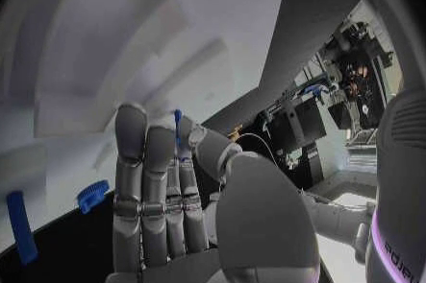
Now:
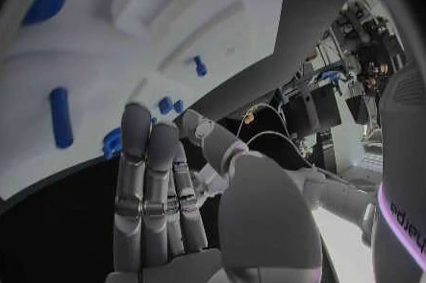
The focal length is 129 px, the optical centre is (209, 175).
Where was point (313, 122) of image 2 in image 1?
[298, 137]
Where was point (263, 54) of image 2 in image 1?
[247, 89]
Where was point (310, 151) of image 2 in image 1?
[296, 162]
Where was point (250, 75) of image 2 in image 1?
[233, 108]
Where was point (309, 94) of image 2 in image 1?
[293, 110]
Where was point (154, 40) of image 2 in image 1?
[108, 111]
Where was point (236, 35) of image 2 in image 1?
[215, 80]
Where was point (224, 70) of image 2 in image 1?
[204, 113]
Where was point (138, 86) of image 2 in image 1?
[104, 153]
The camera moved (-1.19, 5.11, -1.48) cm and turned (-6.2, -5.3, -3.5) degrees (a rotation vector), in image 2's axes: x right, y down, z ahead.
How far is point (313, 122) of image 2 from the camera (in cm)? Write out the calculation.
Same point in image 1: (298, 137)
Lens distortion: too large to triangulate
Estimated depth ≈ 80.6 cm
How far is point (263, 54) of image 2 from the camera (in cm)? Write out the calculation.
Same point in image 1: (247, 89)
Lens distortion: too large to triangulate
Estimated depth ≈ 18.8 cm
